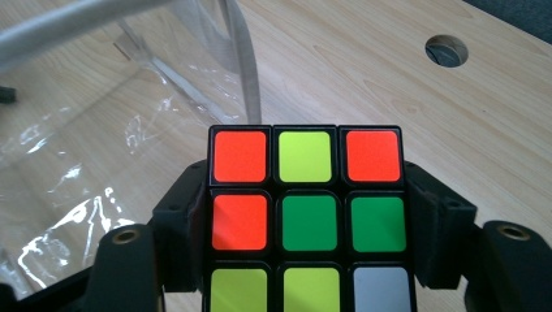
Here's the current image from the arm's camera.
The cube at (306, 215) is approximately 1.5 cm in width.
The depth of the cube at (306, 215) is 7.8 cm.
